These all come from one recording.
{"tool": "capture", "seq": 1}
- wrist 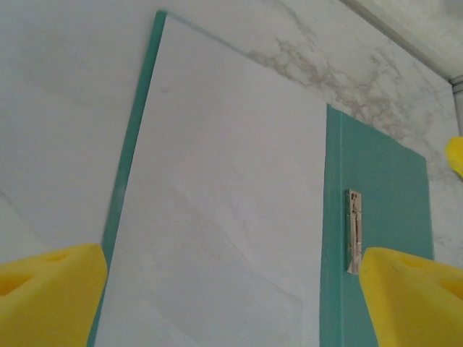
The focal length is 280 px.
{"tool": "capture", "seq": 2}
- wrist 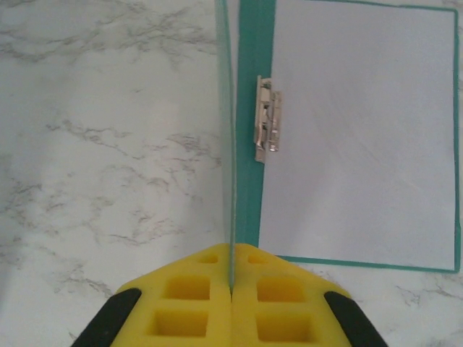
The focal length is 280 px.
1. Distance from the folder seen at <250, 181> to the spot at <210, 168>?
approx. 4.5 centimetres
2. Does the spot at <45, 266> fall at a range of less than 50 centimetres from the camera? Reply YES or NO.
YES
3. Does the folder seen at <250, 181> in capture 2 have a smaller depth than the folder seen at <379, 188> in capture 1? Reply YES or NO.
YES
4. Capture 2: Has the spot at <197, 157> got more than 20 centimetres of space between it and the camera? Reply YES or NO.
YES
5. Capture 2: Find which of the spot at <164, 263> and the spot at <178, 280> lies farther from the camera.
the spot at <164, 263>
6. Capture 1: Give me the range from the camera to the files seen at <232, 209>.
approx. 25.5 centimetres
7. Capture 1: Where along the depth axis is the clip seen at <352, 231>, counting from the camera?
approx. 33.1 centimetres
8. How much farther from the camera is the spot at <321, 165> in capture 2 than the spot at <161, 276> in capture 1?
10.3 centimetres
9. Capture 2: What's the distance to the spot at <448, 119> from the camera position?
approx. 31.8 centimetres
